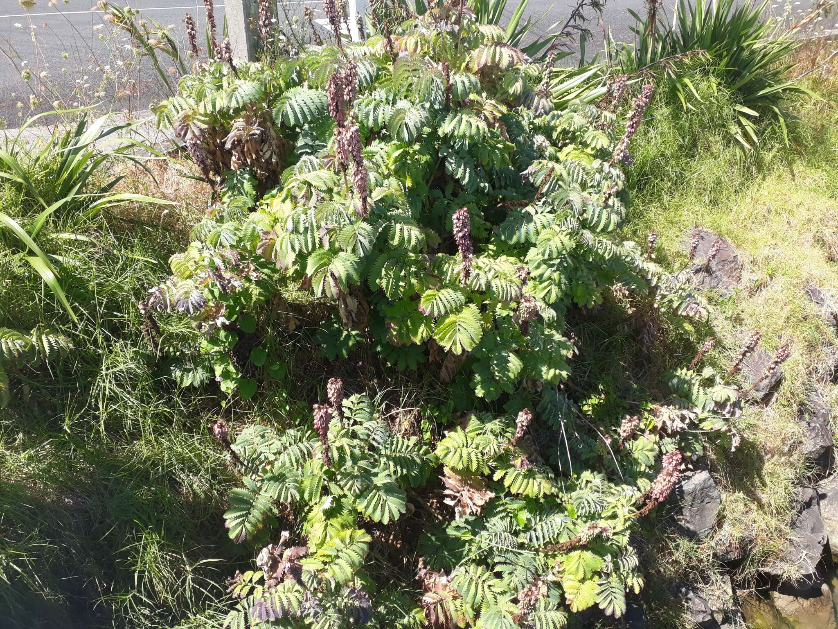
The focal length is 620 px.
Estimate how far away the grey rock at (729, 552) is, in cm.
384.4
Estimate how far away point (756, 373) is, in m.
4.242
